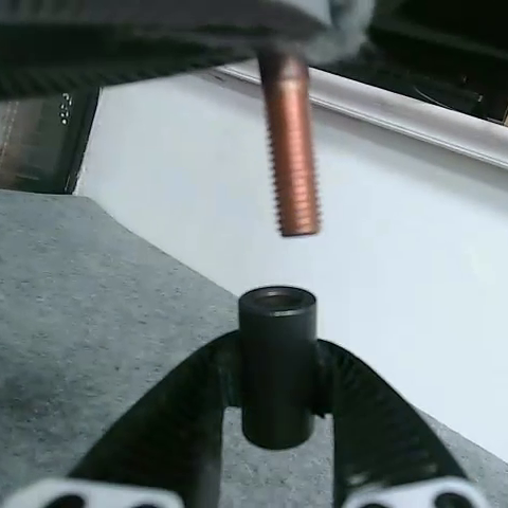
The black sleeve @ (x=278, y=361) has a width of 2 cm.
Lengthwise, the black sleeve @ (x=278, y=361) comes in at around 4 cm.
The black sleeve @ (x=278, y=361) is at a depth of 11 cm.
